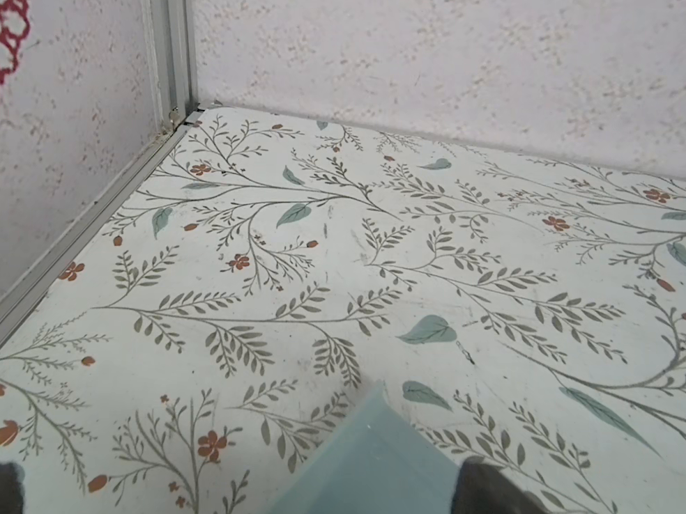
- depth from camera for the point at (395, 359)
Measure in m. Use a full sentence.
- The point at (395, 359) appears at a camera distance of 0.265 m.
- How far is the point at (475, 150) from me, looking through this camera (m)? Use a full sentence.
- The point at (475, 150) appears at a camera distance of 0.429 m.
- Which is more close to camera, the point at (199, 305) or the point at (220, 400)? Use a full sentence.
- Between the point at (199, 305) and the point at (220, 400), the one that comes first in depth is the point at (220, 400).
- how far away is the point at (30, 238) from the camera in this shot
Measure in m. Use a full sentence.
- The picture puts the point at (30, 238) at a depth of 0.315 m.
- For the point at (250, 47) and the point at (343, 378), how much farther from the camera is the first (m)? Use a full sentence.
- The offset in depth of the point at (250, 47) relative to the point at (343, 378) is 0.205 m.
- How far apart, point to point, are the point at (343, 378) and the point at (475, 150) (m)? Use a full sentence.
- The 3D distance between the point at (343, 378) and the point at (475, 150) comes to 0.255 m.
